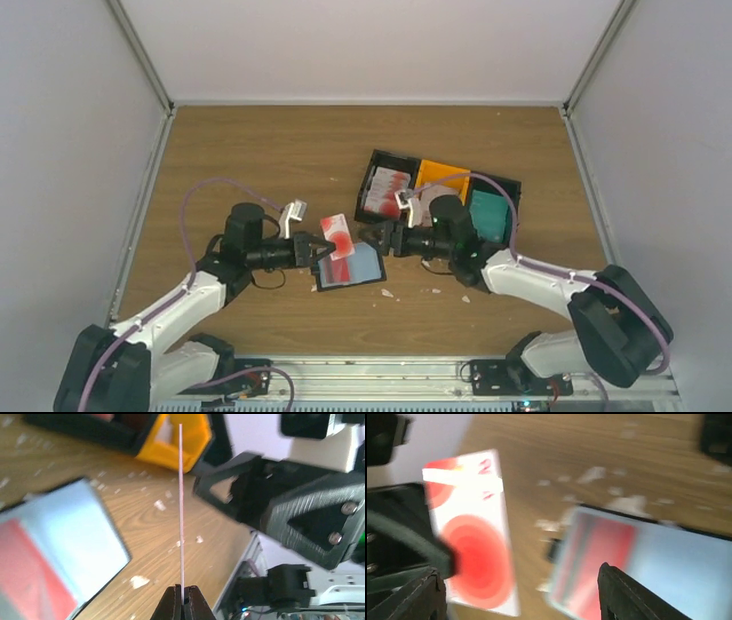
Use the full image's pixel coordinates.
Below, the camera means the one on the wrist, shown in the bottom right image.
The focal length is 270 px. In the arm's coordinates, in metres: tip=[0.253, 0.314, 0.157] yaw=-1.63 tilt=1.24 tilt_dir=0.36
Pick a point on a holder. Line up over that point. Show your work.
Holder: pixel (642, 565)
Spot straight below the gripper: (688, 617)
Offset right in the image ≈ -0.015 m
Offset up in the image ≈ 0.036 m
Image right, in the arm's axes = (cos(yaw), sin(yaw)) = (cos(-1.63), sin(-1.63)) = (-0.059, -0.998)
Image up, in the arm's axes = (-sin(yaw), cos(yaw)) = (0.998, -0.059)
Move = offset right · image right + offset up · image up = -0.015 · (-0.059, -0.998) + 0.036 · (0.998, -0.059) = (0.037, 0.013) m
Goal = tip + move = (0.253, 0.314) + (0.037, 0.013) = (0.290, 0.327) m
Distance to move = √(0.037² + 0.013²) = 0.039 m
Lined up before moving (within 0.02 m)? 0.039 ≥ 0.02, so no
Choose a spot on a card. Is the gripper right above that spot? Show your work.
Card: pixel (475, 545)
Spot straight below the gripper: (688, 617)
Offset right in the image ≈ -0.043 m
Offset up in the image ≈ 0.029 m
Image right, in the arm's axes = (cos(yaw), sin(yaw)) = (cos(-1.63), sin(-1.63)) = (-0.059, -0.998)
Image up, in the arm's axes = (-sin(yaw), cos(yaw)) = (0.998, -0.059)
Move = offset right · image right + offset up · image up = -0.043 · (-0.059, -0.998) + 0.029 · (0.998, -0.059) = (0.031, 0.041) m
Goal = tip + move = (0.253, 0.314) + (0.031, 0.041) = (0.284, 0.355) m
Distance to move = √(0.031² + 0.041²) = 0.051 m
Lined up (within 0.02 m)? 0.051 ≥ 0.02, so no
